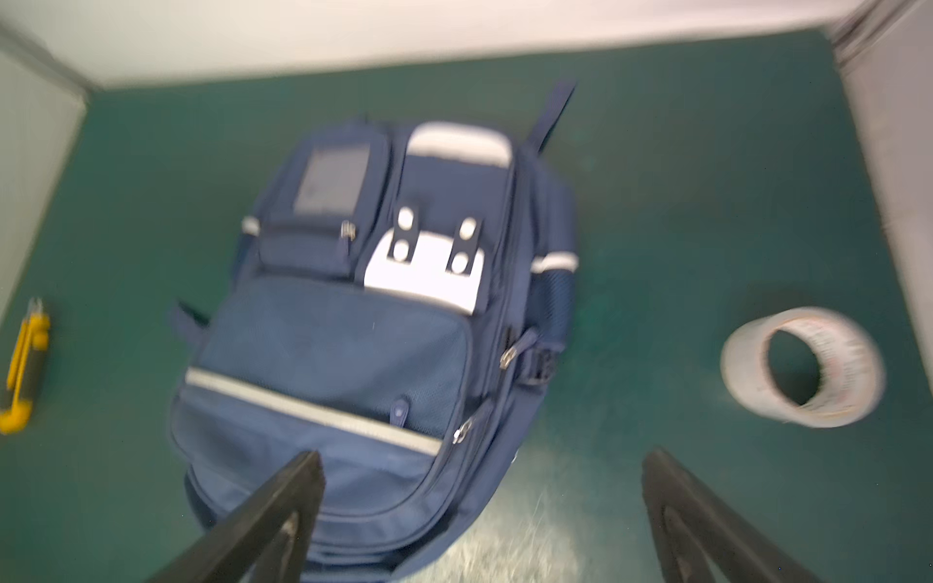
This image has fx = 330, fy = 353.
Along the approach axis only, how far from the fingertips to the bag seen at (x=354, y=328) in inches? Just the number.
7.5
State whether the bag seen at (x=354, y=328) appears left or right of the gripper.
left
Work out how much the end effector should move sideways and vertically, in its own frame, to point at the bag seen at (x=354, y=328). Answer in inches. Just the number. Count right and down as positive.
-4.4, 3.3
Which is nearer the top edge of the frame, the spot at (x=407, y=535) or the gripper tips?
the gripper tips
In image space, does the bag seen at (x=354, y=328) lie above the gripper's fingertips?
yes
